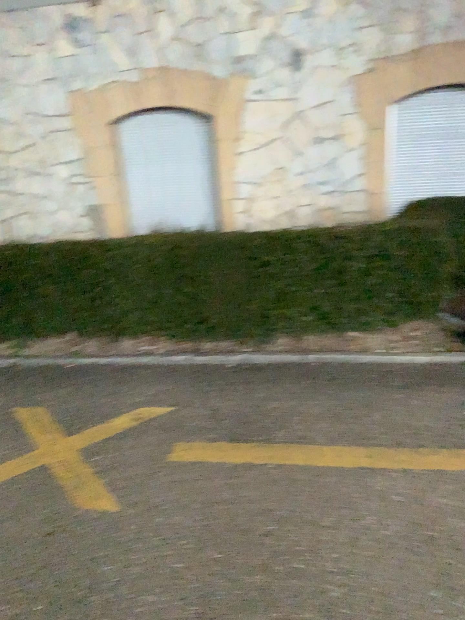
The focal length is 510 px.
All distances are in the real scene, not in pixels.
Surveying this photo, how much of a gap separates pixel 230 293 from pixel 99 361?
1.03 metres

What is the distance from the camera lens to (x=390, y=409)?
266 centimetres

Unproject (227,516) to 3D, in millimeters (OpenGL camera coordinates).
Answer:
(-15, -851, -2053)

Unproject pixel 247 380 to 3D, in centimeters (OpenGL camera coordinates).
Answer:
(9, -46, -309)

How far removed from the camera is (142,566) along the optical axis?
186 centimetres

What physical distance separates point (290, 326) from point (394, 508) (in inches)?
59.6

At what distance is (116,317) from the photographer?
11.5 feet

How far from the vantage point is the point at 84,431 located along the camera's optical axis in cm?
273

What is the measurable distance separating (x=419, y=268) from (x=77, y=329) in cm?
232

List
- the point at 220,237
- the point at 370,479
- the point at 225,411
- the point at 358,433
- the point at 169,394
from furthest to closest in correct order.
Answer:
the point at 220,237 > the point at 169,394 > the point at 225,411 > the point at 358,433 > the point at 370,479

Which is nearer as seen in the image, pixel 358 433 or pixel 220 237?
pixel 358 433

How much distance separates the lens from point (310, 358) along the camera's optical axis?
10.8 ft

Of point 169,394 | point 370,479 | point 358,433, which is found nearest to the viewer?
point 370,479

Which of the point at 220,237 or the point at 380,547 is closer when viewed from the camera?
the point at 380,547

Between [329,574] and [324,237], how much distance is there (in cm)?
193

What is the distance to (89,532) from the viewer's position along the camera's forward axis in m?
2.05

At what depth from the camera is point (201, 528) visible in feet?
6.58

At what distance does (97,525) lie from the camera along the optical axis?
208cm

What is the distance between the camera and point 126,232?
3.72 meters

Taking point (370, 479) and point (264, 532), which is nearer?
point (264, 532)

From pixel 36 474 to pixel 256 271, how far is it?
1703 millimetres

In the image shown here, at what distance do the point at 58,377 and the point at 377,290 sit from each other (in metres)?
2.12

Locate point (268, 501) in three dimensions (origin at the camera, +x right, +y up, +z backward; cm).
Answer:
(15, -81, -211)
